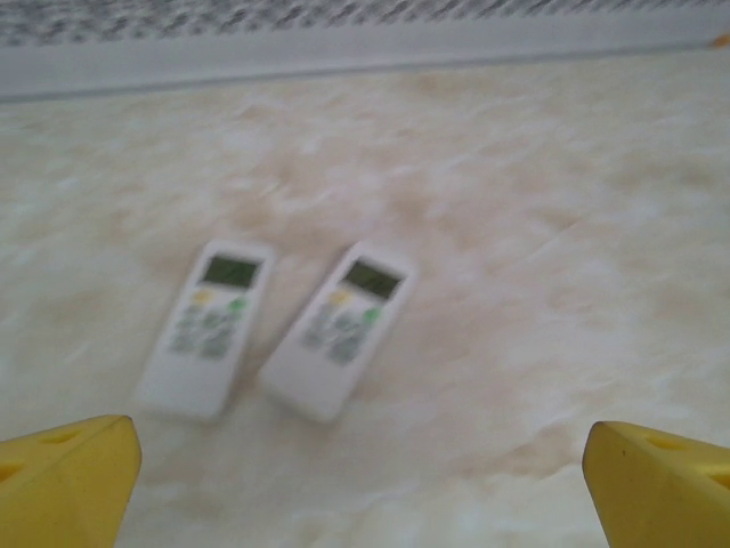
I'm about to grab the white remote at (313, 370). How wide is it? 0.056 m
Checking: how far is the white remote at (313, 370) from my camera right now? 0.292 m
